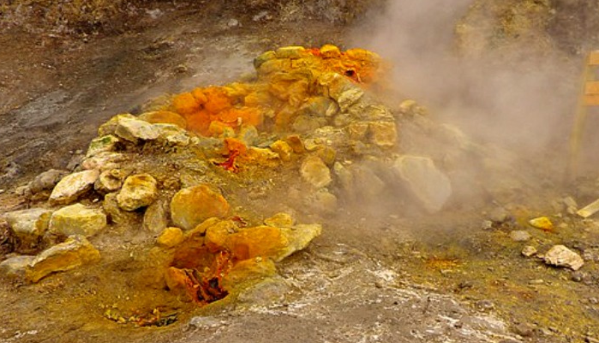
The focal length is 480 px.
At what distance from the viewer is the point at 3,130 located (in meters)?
7.53

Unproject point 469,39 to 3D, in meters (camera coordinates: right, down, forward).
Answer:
(2.53, -1.97, 7.09)

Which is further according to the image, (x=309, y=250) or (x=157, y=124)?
(x=157, y=124)

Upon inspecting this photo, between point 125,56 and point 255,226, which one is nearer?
point 255,226

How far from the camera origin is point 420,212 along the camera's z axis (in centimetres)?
518

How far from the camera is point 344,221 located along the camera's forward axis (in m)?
4.93

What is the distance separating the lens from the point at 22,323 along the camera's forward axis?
3.50 m

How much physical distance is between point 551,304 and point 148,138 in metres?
4.33

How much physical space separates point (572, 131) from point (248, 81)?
4.56m

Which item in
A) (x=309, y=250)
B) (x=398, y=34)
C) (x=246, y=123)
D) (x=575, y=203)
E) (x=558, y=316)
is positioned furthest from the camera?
(x=398, y=34)

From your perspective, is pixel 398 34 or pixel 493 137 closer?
pixel 493 137

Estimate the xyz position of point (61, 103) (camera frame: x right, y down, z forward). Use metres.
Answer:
(-4.05, -1.15, 8.21)

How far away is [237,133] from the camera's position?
236 inches

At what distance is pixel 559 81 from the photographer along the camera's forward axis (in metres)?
6.41

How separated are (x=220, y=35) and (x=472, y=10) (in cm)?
523

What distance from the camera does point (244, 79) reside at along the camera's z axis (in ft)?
25.1

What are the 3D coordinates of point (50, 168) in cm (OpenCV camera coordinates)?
(-327, -5, 639)

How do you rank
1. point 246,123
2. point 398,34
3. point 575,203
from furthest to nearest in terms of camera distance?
1. point 398,34
2. point 246,123
3. point 575,203

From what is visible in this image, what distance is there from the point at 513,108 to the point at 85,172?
5461 mm

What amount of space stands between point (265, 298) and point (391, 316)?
922 mm

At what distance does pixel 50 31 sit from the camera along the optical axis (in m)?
10.3

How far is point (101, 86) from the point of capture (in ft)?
28.4

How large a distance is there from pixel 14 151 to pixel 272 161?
4002 mm
